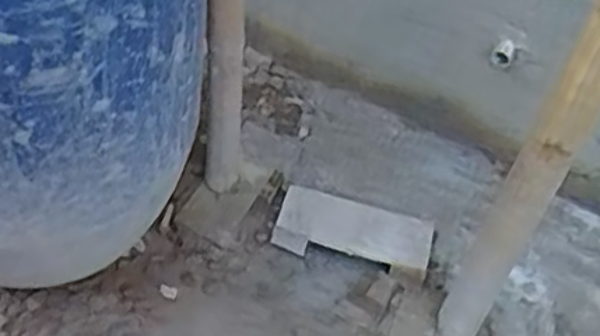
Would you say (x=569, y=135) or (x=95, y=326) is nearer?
(x=569, y=135)

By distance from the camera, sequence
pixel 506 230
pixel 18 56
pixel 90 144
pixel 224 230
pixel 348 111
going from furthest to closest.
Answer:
pixel 348 111, pixel 224 230, pixel 506 230, pixel 90 144, pixel 18 56

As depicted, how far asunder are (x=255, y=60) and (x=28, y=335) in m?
0.708

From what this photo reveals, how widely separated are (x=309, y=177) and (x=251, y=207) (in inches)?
5.49

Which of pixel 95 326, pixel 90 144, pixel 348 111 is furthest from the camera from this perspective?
pixel 348 111

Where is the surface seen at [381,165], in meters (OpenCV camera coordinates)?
(0.147, -0.004, 1.521)

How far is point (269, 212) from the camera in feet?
4.752

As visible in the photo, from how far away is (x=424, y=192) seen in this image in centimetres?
149.0

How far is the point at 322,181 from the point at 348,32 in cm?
28.1

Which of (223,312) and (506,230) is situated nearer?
(506,230)

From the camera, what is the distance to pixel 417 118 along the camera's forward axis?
1553mm

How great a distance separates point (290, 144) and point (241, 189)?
6.32 inches

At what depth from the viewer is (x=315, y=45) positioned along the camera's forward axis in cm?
160.7

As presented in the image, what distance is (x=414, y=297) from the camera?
137.2cm

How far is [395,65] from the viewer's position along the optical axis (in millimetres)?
1521

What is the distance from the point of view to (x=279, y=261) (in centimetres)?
141.2

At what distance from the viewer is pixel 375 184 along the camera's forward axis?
149.9cm

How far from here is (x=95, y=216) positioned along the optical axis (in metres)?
1.061

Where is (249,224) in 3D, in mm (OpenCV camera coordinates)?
(-87, 98, 1439)

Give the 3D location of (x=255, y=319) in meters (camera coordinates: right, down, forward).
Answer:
(-0.073, 0.245, 1.344)

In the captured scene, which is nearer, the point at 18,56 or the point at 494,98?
the point at 18,56

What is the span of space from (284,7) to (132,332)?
0.684m

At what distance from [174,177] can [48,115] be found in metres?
0.307
